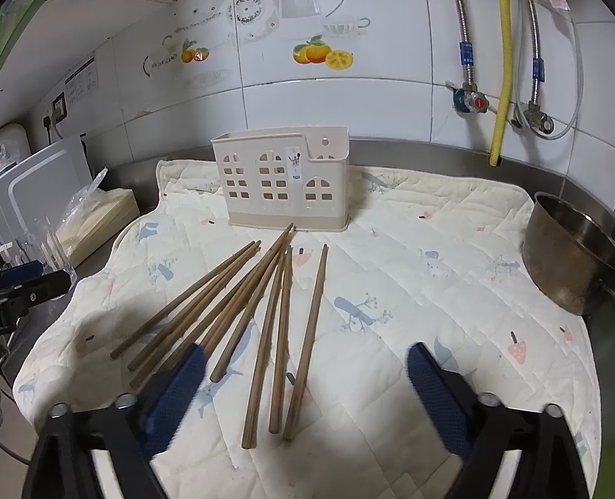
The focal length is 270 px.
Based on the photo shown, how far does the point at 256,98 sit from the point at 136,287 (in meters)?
0.372

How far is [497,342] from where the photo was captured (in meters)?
0.198

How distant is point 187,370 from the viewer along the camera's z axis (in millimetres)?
86

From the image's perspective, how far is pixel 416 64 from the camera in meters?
0.335

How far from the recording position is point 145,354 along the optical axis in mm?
215

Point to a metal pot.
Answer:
(575, 255)

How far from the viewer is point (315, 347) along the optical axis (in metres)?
0.222

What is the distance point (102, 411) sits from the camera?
0.175ft

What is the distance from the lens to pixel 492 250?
32.4 centimetres

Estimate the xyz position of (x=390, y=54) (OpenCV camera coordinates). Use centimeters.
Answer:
(13.5, -32.3, 33.7)

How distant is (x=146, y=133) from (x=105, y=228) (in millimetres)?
234

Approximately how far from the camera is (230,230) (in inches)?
16.28

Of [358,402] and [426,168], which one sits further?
[426,168]

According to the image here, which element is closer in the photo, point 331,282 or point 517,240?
point 331,282

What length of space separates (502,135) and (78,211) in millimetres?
830

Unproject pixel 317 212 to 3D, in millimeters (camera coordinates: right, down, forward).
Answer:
(14, -52, 373)

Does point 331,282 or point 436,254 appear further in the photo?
point 436,254

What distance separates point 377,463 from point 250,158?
0.364 meters
